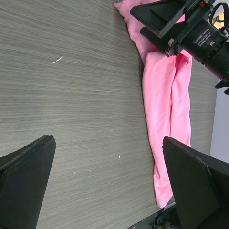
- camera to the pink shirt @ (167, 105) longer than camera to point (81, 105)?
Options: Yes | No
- Yes
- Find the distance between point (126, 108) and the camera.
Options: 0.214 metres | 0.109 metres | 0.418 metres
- 0.418 metres
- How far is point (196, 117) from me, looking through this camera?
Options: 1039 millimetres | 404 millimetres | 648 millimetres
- 648 millimetres
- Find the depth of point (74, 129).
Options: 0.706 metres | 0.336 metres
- 0.336 metres
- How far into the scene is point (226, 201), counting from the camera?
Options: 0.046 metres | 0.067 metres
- 0.067 metres
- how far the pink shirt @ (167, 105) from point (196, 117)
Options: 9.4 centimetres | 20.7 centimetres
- 20.7 centimetres
